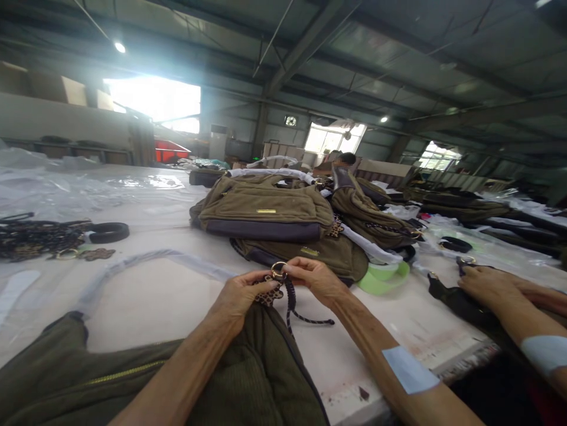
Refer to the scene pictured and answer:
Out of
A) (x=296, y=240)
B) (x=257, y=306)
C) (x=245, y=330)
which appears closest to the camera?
(x=245, y=330)

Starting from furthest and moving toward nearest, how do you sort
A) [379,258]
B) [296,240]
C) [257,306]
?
[379,258]
[296,240]
[257,306]

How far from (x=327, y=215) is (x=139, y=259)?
451mm

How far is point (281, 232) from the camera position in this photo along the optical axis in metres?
0.41

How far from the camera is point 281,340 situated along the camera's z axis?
25.2 cm

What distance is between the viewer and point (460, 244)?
2.712ft

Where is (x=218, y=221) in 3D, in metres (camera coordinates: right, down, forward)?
(-0.148, 0.025, 0.408)

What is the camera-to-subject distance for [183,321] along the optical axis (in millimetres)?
291

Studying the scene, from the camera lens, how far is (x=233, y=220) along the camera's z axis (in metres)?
0.41

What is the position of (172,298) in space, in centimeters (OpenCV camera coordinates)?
(-20.2, 20.5, 32.2)

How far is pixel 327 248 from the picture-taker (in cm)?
45.9

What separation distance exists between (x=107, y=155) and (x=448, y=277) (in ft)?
9.60

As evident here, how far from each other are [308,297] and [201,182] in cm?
103.8

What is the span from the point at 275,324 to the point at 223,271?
172 millimetres

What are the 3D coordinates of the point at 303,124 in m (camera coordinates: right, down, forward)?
(0.722, -4.362, 6.889)

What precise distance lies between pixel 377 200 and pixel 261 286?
1.29 meters

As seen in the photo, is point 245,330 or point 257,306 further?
point 257,306

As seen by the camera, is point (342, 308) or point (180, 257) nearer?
point (342, 308)

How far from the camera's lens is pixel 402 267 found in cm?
53.0

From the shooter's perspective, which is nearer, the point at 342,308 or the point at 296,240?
the point at 342,308

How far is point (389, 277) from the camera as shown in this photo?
20.05 inches

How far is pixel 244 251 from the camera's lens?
0.41 metres

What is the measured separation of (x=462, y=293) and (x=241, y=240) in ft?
1.77
